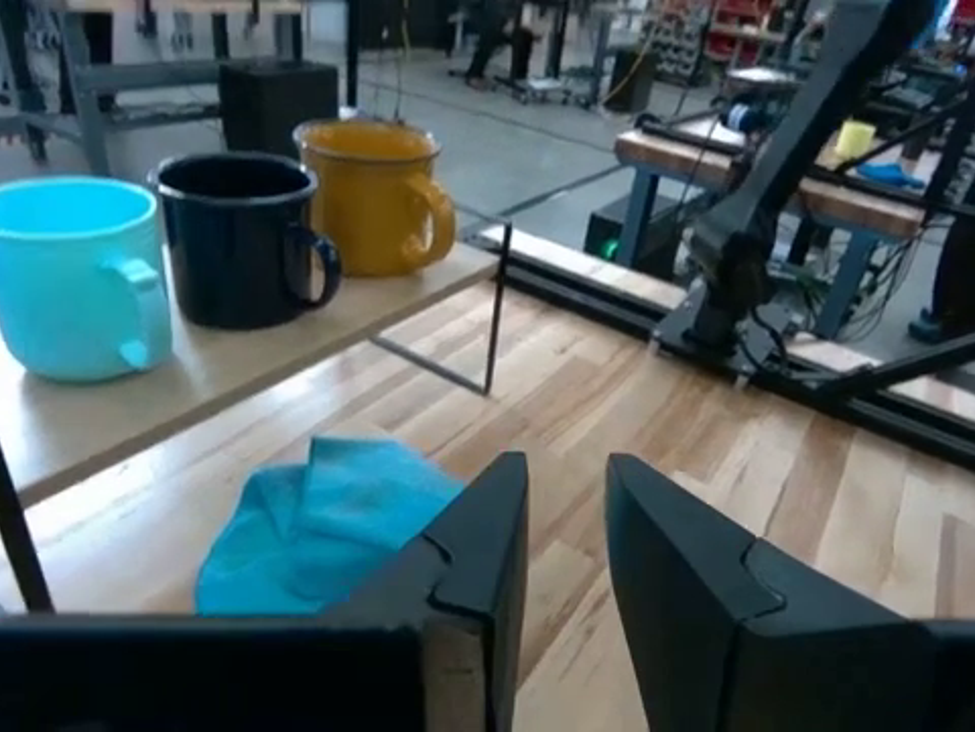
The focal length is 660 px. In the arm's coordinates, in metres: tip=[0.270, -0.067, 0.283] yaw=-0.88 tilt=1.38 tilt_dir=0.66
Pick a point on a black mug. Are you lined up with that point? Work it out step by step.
Black mug: at (224, 301)
Going straight down, the gripper lands: below the picture
Error right in the picture: about -0.177 m
Error up in the picture: about 0.291 m
Picture right, in the arm's axes = (cos(yaw), sin(yaw)) = (cos(-0.88), sin(-0.88)) = (0.637, -0.771)
Picture up, in the arm's axes = (-sin(yaw), cos(yaw)) = (0.771, 0.637)
Move = error right * picture right + error up * picture up = -0.177 * (0.637, -0.771) + 0.291 * (0.771, 0.637) = (0.112, 0.322) m
Target = tip + move = (0.270, -0.067) + (0.112, 0.322) = (0.382, 0.255) m
Length of the move = sqrt(0.112^2 + 0.322^2) = 0.341 m
Lined up (within 0.02 m)? 0.341 >= 0.02, so no
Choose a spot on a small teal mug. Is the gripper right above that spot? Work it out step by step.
Small teal mug: at (31, 247)
Going straight down, the gripper lands: below the picture
Error right in the picture: about -0.230 m
Error up in the picture: about 0.205 m
Picture right, in the arm's axes = (cos(yaw), sin(yaw)) = (cos(-0.88), sin(-0.88)) = (0.637, -0.771)
Picture up, in the arm's axes = (-sin(yaw), cos(yaw)) = (0.771, 0.637)
Move = error right * picture right + error up * picture up = -0.230 * (0.637, -0.771) + 0.205 * (0.771, 0.637) = (0.012, 0.308) m
Target = tip + move = (0.270, -0.067) + (0.012, 0.308) = (0.282, 0.241) m
Length of the move = sqrt(0.012^2 + 0.308^2) = 0.308 m
Lined up (within 0.02 m)? 0.308 >= 0.02, so no
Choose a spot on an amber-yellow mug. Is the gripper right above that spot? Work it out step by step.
Amber-yellow mug: at (382, 206)
Going straight down, the gripper lands: below the picture
Error right in the picture: about -0.097 m
Error up in the picture: about 0.391 m
Picture right, in the arm's axes = (cos(yaw), sin(yaw)) = (cos(-0.88), sin(-0.88)) = (0.637, -0.771)
Picture up, in the arm's axes = (-sin(yaw), cos(yaw)) = (0.771, 0.637)
Move = error right * picture right + error up * picture up = -0.097 * (0.637, -0.771) + 0.391 * (0.771, 0.637) = (0.240, 0.324) m
Target = tip + move = (0.270, -0.067) + (0.240, 0.324) = (0.510, 0.257) m
Length of the move = sqrt(0.240^2 + 0.324^2) = 0.403 m
Lined up (within 0.02 m)? 0.403 >= 0.02, so no
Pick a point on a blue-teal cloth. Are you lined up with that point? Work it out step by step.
Blue-teal cloth: at (334, 511)
Going straight down, the gripper lands: below the picture
Error right in the picture: about -0.099 m
Error up in the picture: about 0.247 m
Picture right, in the arm's axes = (cos(yaw), sin(yaw)) = (cos(-0.88), sin(-0.88)) = (0.637, -0.771)
Picture up, in the arm's axes = (-sin(yaw), cos(yaw)) = (0.771, 0.637)
Move = error right * picture right + error up * picture up = -0.099 * (0.637, -0.771) + 0.247 * (0.771, 0.637) = (0.127, 0.234) m
Target = tip + move = (0.270, -0.067) + (0.127, 0.234) = (0.397, 0.167) m
Length of the move = sqrt(0.127^2 + 0.234^2) = 0.266 m
Lined up (within 0.02 m)? 0.266 >= 0.02, so no
